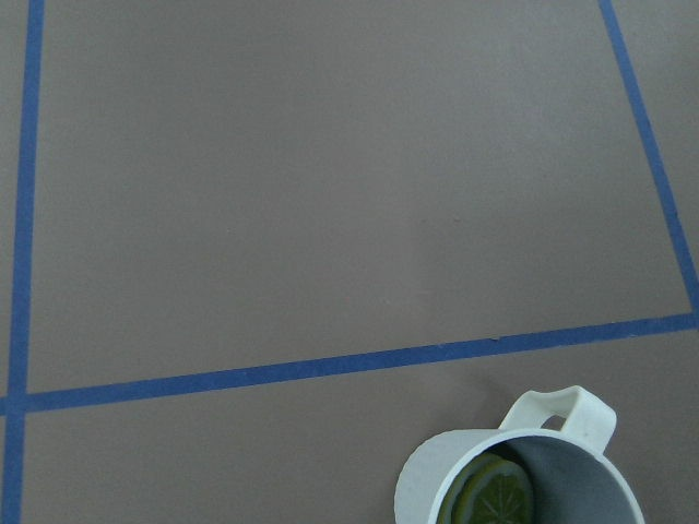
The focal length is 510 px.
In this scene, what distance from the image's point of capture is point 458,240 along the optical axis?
1.046 feet

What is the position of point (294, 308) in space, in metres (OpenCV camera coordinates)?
(-0.033, 0.026, 0.300)

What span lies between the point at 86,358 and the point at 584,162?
1.091 ft

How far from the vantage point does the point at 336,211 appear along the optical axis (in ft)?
1.043

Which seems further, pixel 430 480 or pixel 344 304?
pixel 344 304

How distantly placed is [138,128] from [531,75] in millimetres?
267

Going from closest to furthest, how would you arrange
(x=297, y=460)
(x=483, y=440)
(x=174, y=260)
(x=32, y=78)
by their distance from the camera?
(x=483, y=440)
(x=297, y=460)
(x=174, y=260)
(x=32, y=78)

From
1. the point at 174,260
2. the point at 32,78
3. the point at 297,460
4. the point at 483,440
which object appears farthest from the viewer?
the point at 32,78

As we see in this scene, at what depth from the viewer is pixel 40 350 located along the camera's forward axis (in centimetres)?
28.3

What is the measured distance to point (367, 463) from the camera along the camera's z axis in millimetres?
280

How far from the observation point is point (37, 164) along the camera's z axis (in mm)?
311

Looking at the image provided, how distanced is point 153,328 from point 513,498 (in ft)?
0.700

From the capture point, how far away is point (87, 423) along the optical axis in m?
0.275

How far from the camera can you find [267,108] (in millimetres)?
333

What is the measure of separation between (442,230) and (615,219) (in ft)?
0.377

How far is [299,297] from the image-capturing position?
0.302 meters

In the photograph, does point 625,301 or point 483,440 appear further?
point 625,301

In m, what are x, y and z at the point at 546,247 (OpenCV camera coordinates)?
(0.125, -0.011, 0.322)

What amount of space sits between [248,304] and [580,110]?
0.259 m

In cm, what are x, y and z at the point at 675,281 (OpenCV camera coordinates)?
(20.7, 1.0, 32.2)

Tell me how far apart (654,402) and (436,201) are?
177 millimetres

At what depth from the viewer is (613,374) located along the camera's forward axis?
11.96 inches

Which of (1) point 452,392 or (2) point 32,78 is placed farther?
(2) point 32,78
